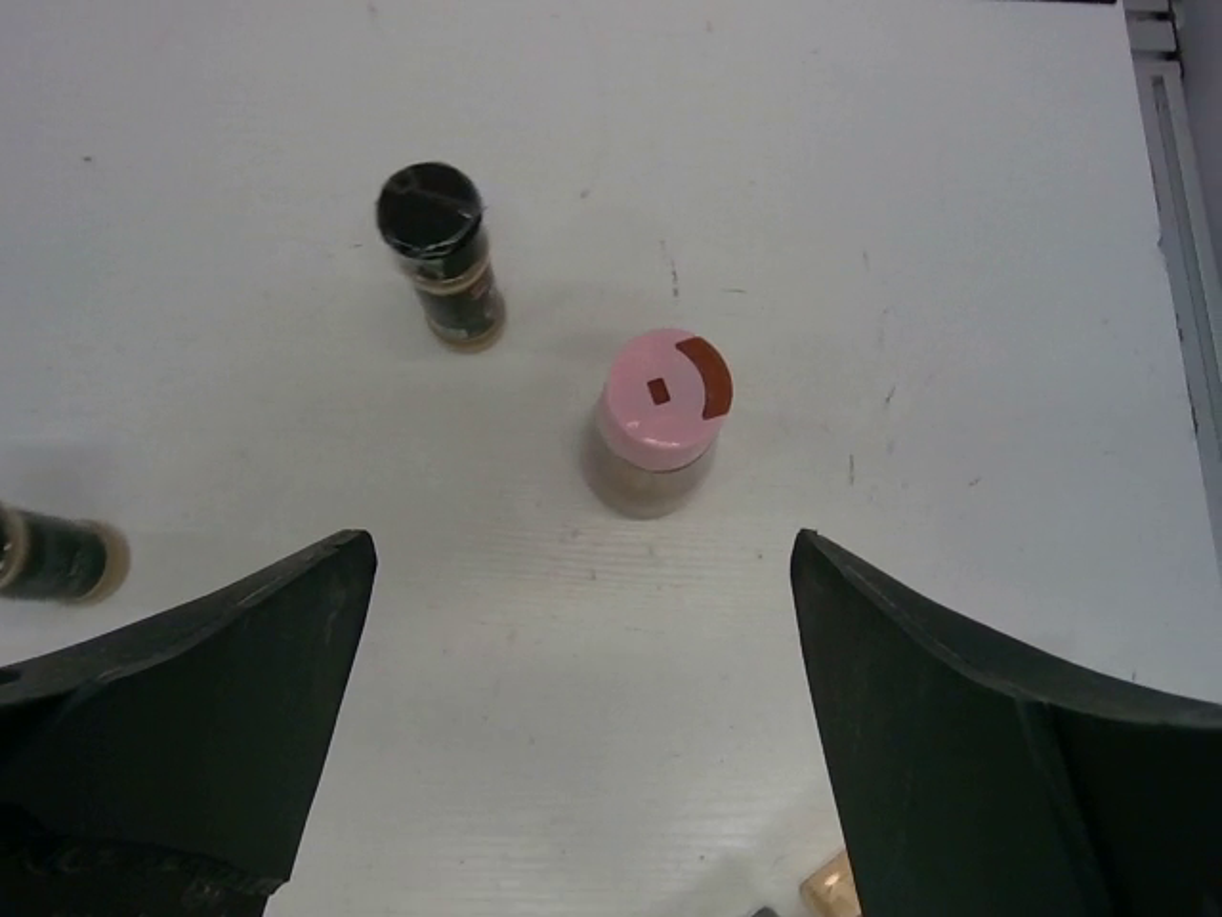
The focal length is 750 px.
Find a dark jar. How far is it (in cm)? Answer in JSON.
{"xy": [54, 556], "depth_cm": 30.5}
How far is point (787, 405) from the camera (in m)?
0.383
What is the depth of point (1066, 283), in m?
0.407
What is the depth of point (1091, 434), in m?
0.388
